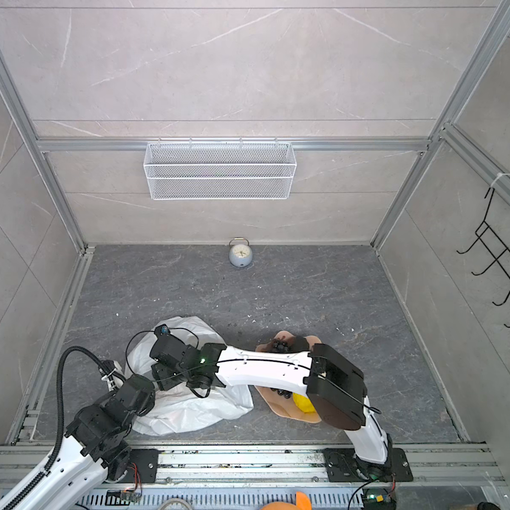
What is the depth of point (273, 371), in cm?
52.8
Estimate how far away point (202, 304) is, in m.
1.055
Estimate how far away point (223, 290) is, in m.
1.093
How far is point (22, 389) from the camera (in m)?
0.908
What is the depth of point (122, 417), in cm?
60.4
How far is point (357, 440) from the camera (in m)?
0.593
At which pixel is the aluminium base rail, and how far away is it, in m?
(158, 478), 0.738 m
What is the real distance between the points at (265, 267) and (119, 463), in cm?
76.6
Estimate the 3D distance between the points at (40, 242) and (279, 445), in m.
0.931
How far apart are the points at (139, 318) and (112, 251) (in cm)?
34.1
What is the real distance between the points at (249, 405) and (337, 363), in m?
0.355
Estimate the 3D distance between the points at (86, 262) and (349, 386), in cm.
103.0
